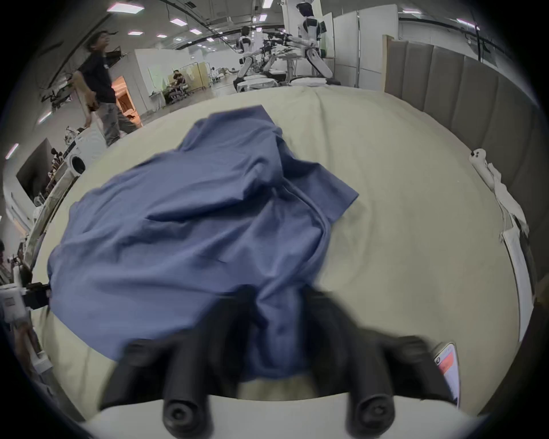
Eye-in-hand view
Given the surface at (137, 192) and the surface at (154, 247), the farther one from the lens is the surface at (137, 192).
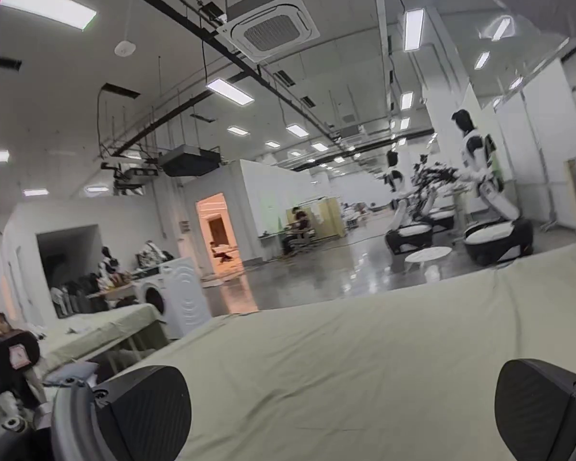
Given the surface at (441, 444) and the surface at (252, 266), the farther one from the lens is the surface at (252, 266).
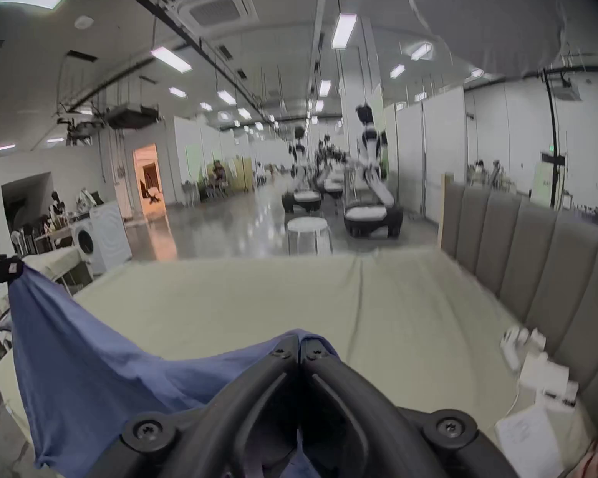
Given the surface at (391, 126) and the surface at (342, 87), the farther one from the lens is the surface at (342, 87).
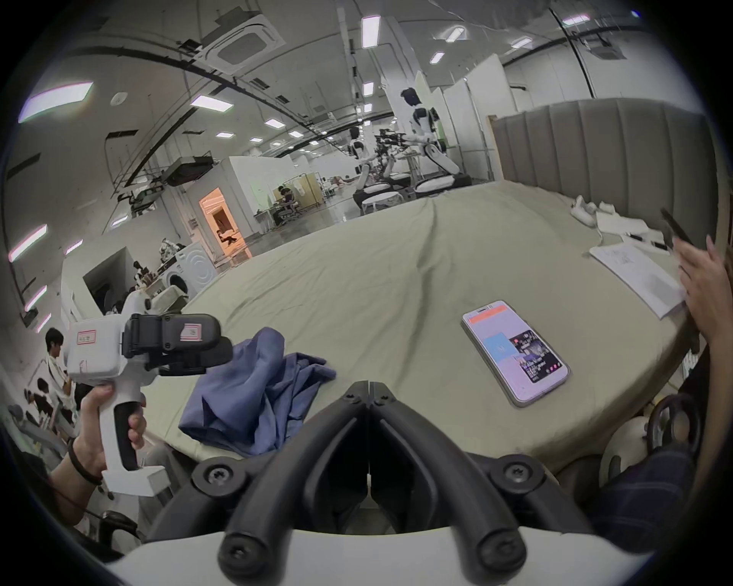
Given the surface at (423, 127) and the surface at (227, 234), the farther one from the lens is the surface at (227, 234).
